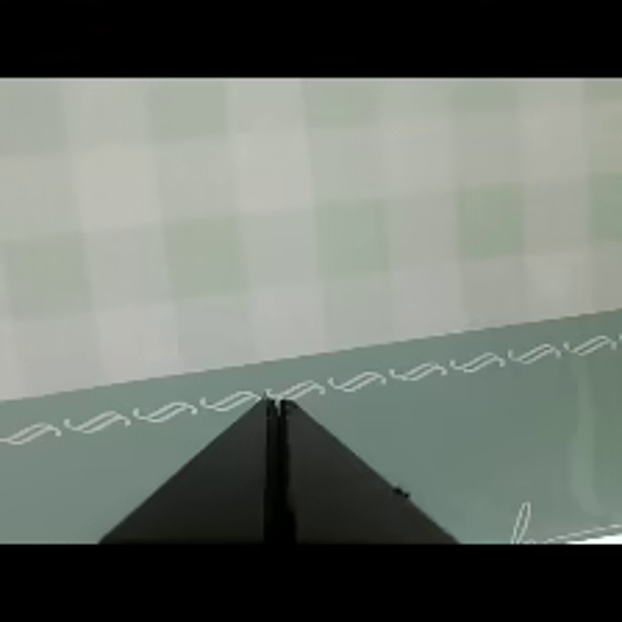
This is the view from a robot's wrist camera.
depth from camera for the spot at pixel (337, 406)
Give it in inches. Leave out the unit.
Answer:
14.5
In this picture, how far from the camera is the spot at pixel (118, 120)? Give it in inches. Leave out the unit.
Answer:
13.0
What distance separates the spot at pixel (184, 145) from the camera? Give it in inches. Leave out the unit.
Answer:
13.3
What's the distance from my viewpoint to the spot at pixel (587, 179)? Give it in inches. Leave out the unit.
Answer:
14.8
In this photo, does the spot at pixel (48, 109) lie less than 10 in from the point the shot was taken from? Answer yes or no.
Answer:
No
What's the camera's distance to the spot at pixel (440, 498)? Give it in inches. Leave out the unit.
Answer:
15.1
